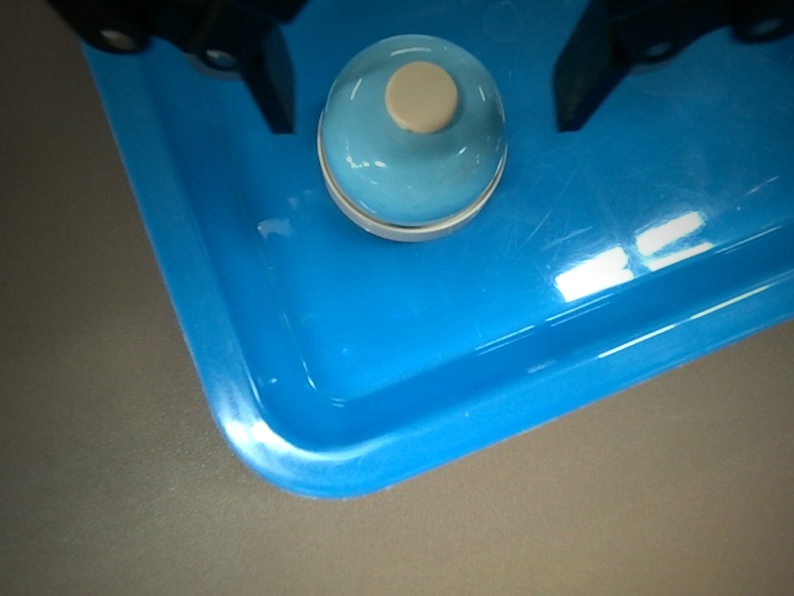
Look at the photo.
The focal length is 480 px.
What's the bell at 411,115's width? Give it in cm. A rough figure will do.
6 centimetres
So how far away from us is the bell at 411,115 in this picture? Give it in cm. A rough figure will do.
13 centimetres
